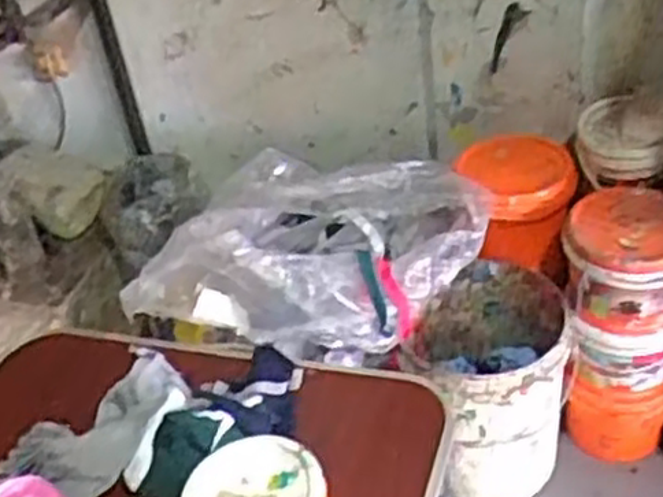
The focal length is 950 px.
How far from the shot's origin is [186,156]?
7.389 ft

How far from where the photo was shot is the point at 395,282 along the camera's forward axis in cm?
155.2

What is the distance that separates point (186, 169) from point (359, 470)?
1345 millimetres

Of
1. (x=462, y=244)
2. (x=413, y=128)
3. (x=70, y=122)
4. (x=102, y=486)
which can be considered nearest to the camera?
(x=102, y=486)

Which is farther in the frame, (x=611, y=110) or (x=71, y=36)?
(x=71, y=36)

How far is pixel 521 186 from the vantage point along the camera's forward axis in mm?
1665

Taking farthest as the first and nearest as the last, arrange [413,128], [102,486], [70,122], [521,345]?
[70,122], [413,128], [521,345], [102,486]

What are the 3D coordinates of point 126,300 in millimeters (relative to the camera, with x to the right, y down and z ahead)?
(-346, 88, 1627)

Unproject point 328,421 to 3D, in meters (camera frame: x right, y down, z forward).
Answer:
(-0.004, 0.196, 1.077)

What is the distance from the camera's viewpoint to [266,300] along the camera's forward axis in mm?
1538

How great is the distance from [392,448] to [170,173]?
4.467 ft

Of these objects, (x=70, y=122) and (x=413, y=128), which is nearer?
(x=413, y=128)

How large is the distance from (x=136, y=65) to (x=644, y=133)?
112.3cm

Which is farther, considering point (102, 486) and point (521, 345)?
point (521, 345)

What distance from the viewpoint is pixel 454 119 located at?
6.368 ft

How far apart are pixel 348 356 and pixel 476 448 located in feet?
0.940

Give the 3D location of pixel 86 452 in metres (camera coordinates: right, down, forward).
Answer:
(-0.258, 0.216, 1.016)

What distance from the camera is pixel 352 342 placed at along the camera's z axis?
159.1 centimetres

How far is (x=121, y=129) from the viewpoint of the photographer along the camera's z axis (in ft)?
7.378

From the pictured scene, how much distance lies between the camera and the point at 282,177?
5.688 ft

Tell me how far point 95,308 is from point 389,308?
2.987ft

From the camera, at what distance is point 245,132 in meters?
2.179

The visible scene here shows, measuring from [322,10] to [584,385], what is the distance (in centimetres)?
88.8
